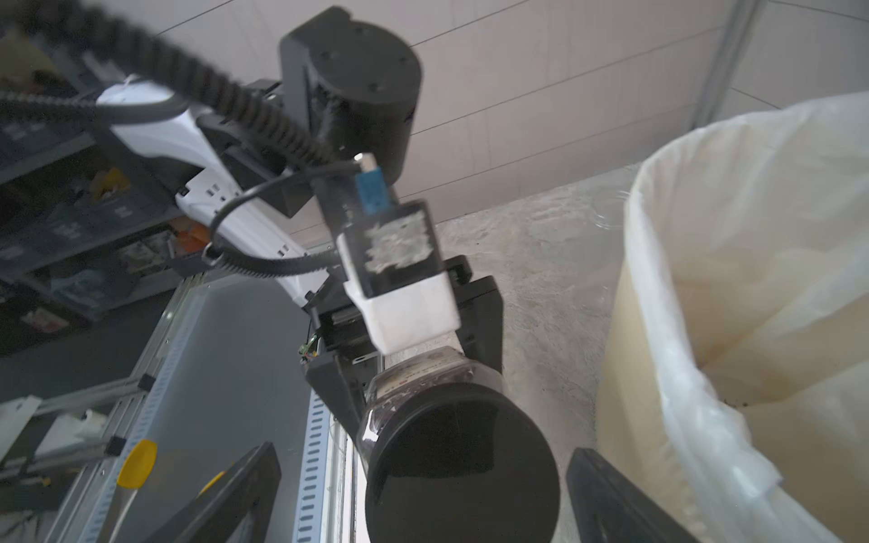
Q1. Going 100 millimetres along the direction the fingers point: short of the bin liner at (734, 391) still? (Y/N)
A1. Y

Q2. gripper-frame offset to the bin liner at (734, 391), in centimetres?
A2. 32.2 centimetres to the right, then 14.0 centimetres down, then 17.7 centimetres forward

